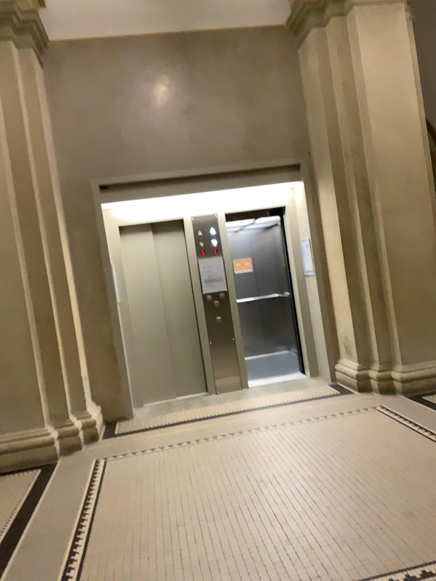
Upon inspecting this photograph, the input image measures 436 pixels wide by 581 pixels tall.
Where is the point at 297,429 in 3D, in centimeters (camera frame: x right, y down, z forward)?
(71, 127, 425)

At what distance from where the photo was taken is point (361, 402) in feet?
15.2

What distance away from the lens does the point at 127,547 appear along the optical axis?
2.66 meters

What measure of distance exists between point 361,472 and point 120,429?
101 inches

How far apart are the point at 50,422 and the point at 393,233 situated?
12.7 feet

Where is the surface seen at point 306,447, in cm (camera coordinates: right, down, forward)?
(71, 128, 381)

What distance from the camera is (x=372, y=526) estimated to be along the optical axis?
8.48 ft

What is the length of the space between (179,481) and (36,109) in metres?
3.73

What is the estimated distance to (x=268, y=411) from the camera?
16.0 feet

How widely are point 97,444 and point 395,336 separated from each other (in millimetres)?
3100

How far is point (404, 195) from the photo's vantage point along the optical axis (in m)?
4.93

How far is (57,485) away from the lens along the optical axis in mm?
3688

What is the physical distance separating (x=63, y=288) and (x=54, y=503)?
2120 mm

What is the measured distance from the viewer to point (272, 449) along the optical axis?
386 cm

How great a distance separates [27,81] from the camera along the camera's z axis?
15.5 ft

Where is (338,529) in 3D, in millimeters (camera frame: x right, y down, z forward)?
(652, 1316, 2602)

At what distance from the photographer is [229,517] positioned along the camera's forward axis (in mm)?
2877

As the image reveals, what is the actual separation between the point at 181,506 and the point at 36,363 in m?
2.16
